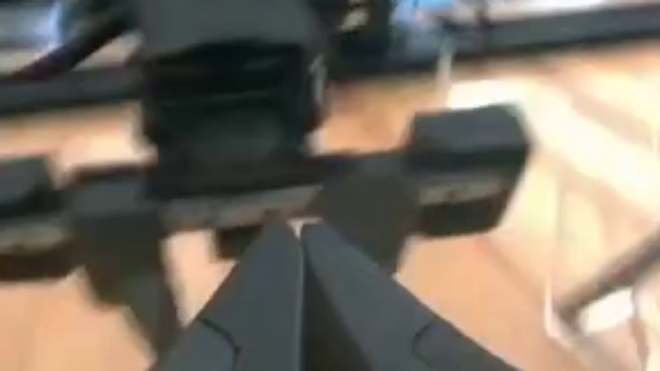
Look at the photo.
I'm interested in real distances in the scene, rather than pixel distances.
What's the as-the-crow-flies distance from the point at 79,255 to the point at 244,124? Estimated: 6.2 centimetres.
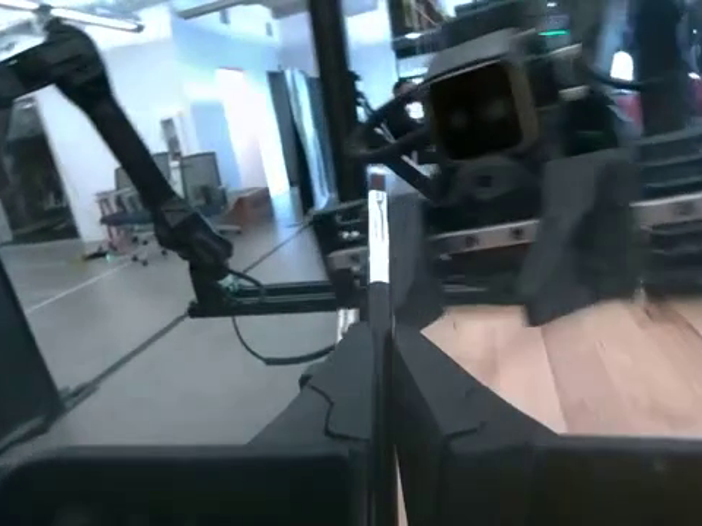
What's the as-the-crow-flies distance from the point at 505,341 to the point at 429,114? Estimated: 33.5 centimetres.
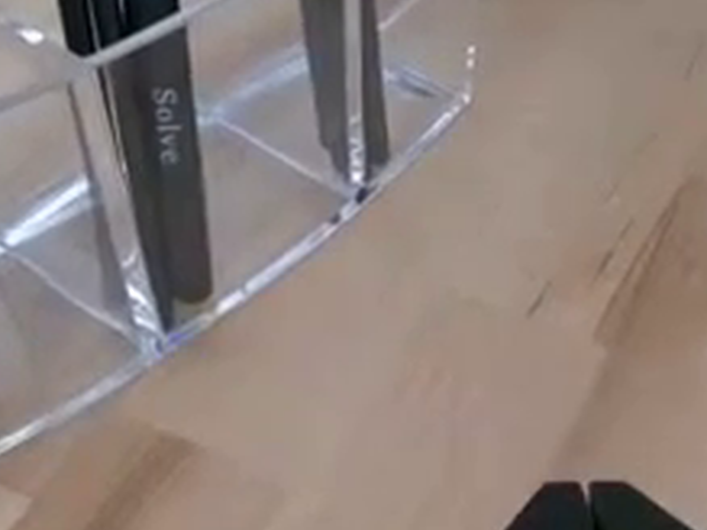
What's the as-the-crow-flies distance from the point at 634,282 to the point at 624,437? Estimated: 4.8 centimetres.
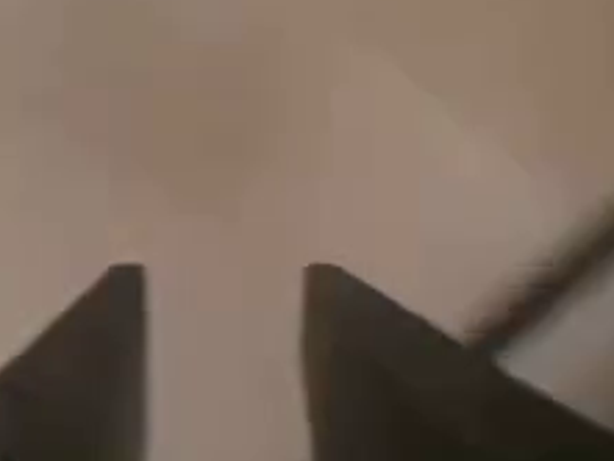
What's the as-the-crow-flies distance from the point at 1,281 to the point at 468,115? Estimated: 9.5 centimetres.
